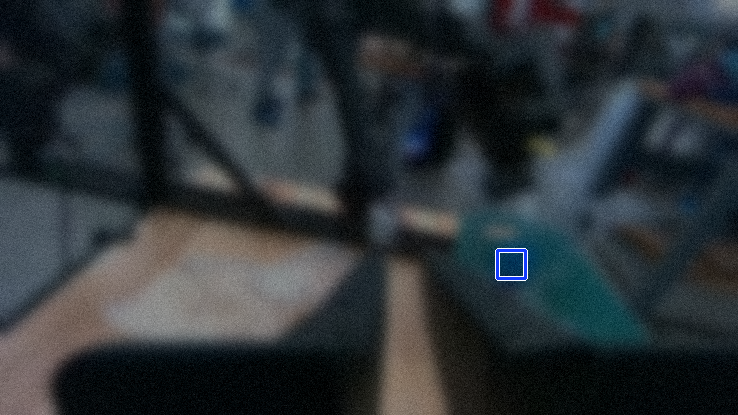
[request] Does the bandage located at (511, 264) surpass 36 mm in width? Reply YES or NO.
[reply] YES
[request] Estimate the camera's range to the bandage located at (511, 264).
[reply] Somewhere near 609 mm.
